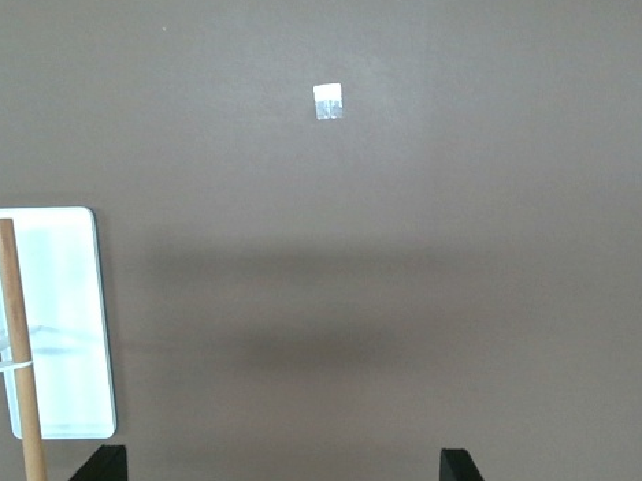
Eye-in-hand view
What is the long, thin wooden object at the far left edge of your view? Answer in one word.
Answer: Stick
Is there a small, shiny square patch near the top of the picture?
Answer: Yes, there is a small, shiny square patch near the top.
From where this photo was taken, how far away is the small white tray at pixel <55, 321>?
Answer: The camera is 52.4 centimetres from the small white tray at pixel <55, 321>.
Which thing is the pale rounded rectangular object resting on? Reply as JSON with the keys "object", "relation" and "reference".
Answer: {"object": "pale rounded rectangular object", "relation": "on", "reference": "grey-brown surface"}
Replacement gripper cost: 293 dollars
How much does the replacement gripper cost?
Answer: The replacement gripper costs 293 dollars.
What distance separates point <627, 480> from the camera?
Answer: Point <627, 480> sits about 55.2 centimetres away.
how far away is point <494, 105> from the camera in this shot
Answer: The camera is 49.4 centimetres from point <494, 105>.
